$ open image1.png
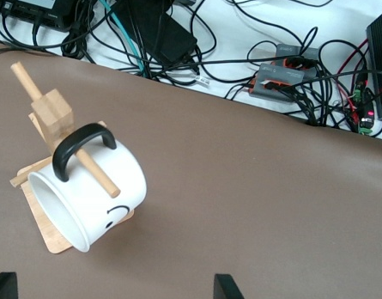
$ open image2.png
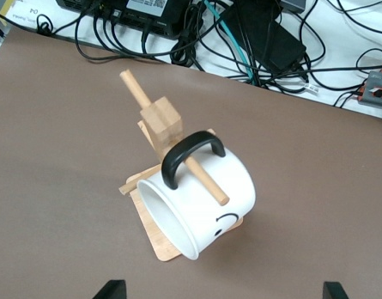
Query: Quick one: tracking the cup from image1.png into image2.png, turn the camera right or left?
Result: Right
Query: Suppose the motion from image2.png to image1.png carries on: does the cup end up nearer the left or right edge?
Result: Left
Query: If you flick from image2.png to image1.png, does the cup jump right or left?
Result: Left
